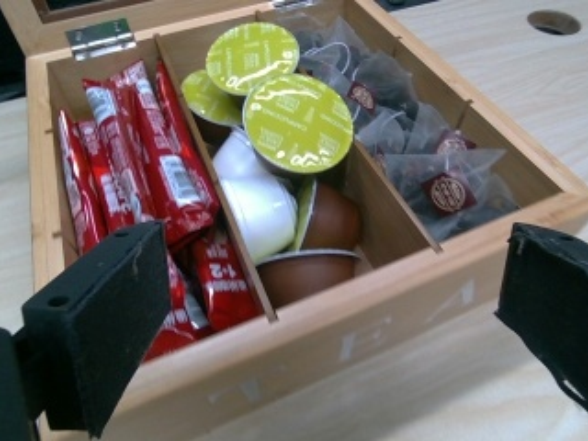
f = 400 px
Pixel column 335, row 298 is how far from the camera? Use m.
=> 0.145
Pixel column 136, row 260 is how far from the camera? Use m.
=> 0.079
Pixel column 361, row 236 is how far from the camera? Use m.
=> 0.213
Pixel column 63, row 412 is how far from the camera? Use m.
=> 0.065
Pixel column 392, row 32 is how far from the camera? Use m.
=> 0.252
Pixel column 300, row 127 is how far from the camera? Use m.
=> 0.187
